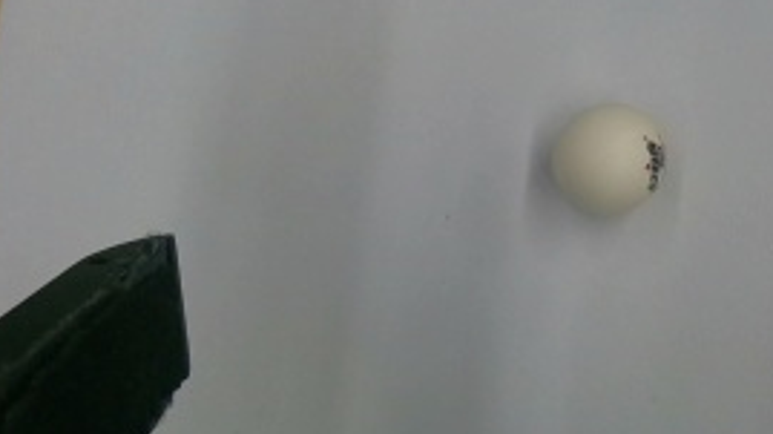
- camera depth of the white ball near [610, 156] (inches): 8
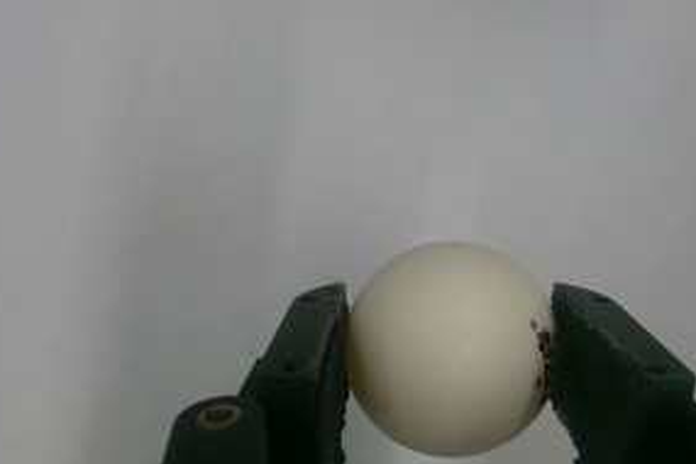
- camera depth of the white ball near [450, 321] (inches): 3
